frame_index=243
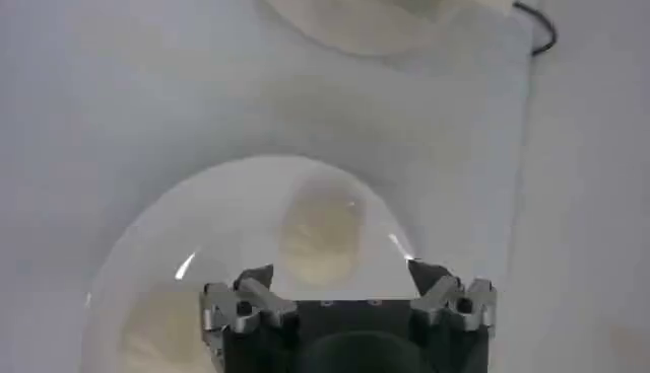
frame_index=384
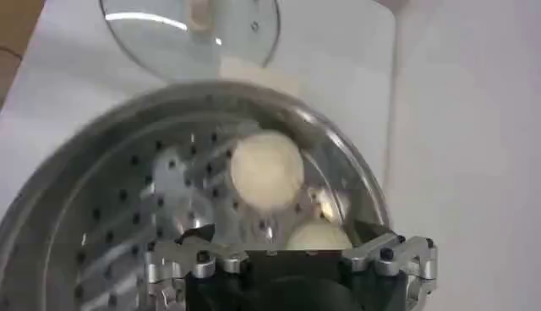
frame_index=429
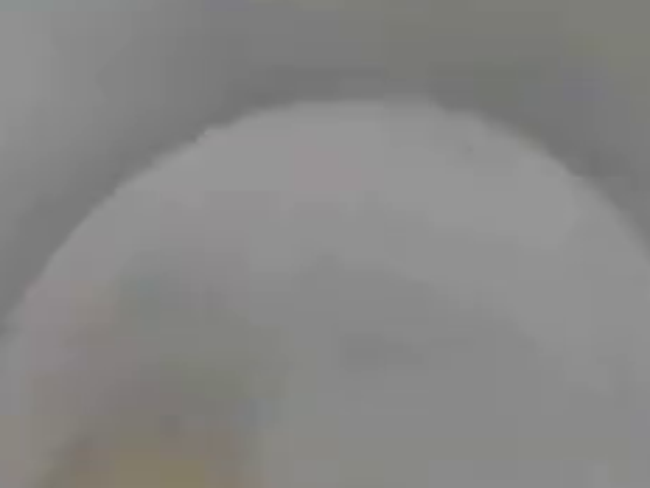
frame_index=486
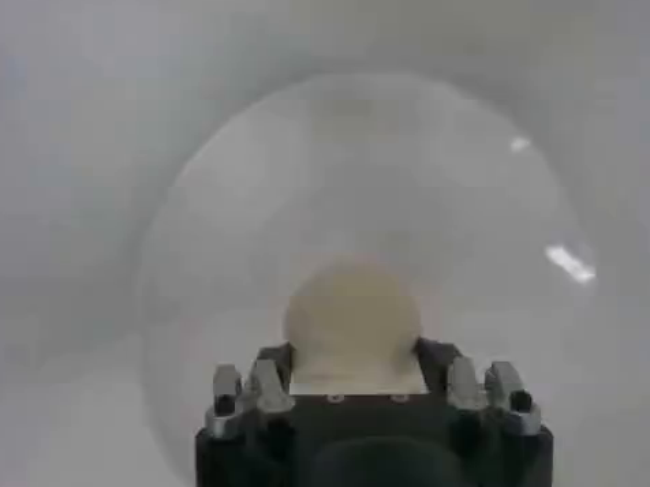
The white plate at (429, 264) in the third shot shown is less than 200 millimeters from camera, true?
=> No
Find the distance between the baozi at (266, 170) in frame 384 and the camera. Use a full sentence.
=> The distance from the camera to the baozi at (266, 170) in frame 384 comes out to 245 millimeters.
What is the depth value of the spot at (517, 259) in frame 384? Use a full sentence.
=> The spot at (517, 259) in frame 384 sits 317 millimeters from the camera.
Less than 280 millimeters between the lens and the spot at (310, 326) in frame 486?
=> Yes
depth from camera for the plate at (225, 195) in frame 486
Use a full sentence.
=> Seen from the camera, the plate at (225, 195) in frame 486 lies at a depth of 267 millimeters.
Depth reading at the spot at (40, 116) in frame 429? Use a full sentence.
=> The camera is separated from the spot at (40, 116) in frame 429 by 329 millimeters.
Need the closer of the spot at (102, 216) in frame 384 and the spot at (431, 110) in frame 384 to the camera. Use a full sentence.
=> Of the spot at (102, 216) in frame 384 and the spot at (431, 110) in frame 384, the shallower in depth is the spot at (102, 216) in frame 384.
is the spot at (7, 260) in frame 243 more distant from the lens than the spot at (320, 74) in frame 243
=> No
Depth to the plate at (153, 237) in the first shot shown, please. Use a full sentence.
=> The image puts the plate at (153, 237) in the first shot shown at a depth of 284 millimeters.
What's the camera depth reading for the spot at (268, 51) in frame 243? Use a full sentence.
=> Along the camera's viewing axis, the spot at (268, 51) in frame 243 is 337 millimeters out.
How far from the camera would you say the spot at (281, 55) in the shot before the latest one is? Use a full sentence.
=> The depth of the spot at (281, 55) in the shot before the latest one is 371 millimeters.
